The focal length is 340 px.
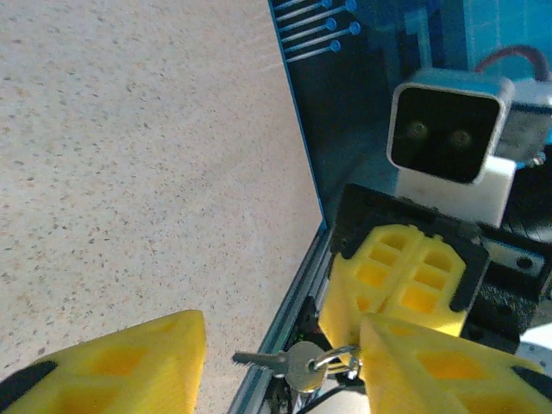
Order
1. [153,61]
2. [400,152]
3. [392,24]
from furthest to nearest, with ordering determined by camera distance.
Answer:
1. [392,24]
2. [153,61]
3. [400,152]

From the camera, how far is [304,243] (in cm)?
60.1

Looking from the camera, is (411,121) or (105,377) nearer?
(105,377)

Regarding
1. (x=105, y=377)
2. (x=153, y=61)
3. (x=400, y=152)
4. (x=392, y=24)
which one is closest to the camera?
(x=105, y=377)

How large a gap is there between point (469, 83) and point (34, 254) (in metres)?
0.242

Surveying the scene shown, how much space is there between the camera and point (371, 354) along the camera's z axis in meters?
0.082

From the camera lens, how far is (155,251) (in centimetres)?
28.2

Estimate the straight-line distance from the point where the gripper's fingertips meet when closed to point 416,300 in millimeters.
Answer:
56

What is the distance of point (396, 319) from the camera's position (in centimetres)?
8.4

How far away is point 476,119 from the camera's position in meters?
0.134

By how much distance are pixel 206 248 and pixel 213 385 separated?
0.440 ft

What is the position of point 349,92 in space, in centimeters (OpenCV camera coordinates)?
(13.9, -21.5, 63.2)

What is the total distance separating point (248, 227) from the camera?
42.8 cm

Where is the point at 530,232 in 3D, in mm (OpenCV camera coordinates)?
(148, 15, 193)

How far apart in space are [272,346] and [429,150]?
373 mm

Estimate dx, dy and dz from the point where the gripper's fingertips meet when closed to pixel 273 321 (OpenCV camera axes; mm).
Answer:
(-4, 123, 367)

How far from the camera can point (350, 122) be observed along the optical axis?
0.654 meters

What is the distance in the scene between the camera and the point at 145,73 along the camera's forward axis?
0.963 feet

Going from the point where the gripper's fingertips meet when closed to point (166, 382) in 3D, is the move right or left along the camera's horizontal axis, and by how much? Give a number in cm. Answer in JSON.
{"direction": "left", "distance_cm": 2.3}

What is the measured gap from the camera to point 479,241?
0.474ft

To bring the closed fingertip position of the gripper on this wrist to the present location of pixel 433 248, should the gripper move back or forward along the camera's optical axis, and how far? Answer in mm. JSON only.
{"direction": "forward", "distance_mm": 43}

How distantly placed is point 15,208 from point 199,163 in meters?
0.182

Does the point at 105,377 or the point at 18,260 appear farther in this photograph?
the point at 18,260

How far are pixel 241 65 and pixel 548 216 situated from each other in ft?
1.291

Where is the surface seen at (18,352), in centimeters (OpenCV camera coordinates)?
(-14.2, 8.0, 18.3)

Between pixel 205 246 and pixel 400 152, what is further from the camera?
pixel 205 246

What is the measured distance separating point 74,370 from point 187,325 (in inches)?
0.97
